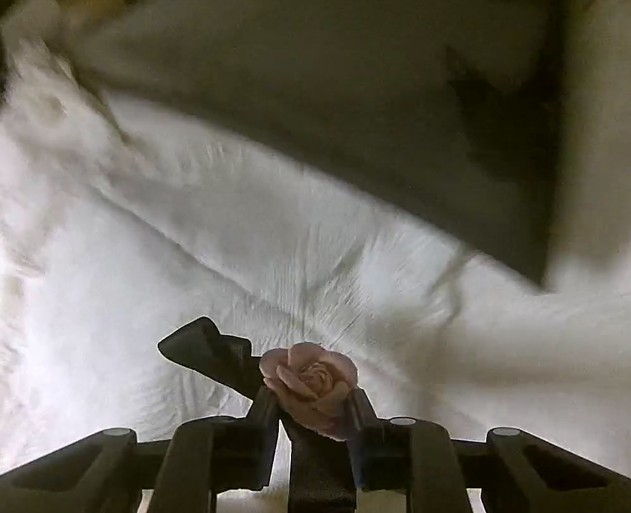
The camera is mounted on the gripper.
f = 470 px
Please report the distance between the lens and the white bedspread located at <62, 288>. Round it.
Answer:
31 centimeters
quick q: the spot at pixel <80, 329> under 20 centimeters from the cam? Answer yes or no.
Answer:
no
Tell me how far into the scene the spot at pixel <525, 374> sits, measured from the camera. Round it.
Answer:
21 centimeters
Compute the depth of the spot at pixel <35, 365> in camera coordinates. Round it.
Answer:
32 centimeters
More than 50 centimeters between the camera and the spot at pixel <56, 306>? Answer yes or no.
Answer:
no
